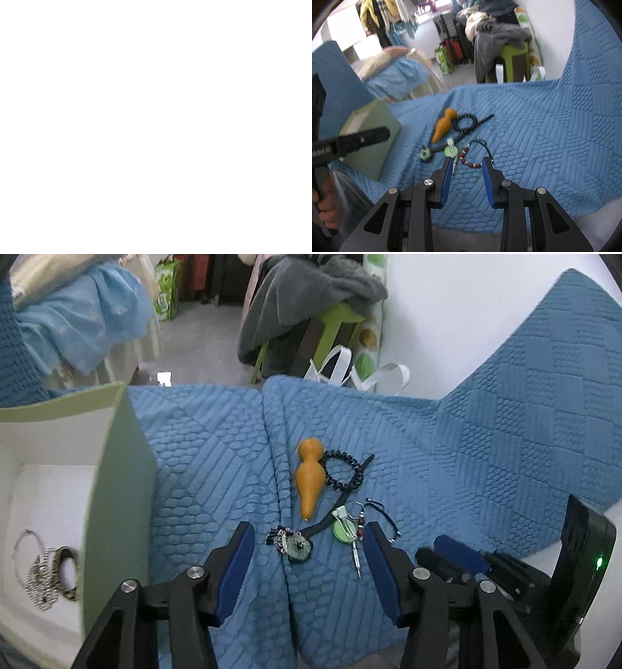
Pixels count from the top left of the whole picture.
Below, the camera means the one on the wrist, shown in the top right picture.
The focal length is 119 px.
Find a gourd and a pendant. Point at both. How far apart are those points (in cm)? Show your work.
Gourd: pixel (443, 126), depth ≈ 23.5 cm
Pendant: pixel (425, 153), depth ≈ 21.6 cm
Offset in the image plane ≈ 6.2 cm
Depth offset = 23.5 - 21.6 = 1.9 cm
Straight-line distance = √(offset in the image plane² + depth offset²) = √(6.2² + 1.9²) = 6.5 cm
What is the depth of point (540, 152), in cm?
17.8
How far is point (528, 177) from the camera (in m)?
0.158
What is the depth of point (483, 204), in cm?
15.1
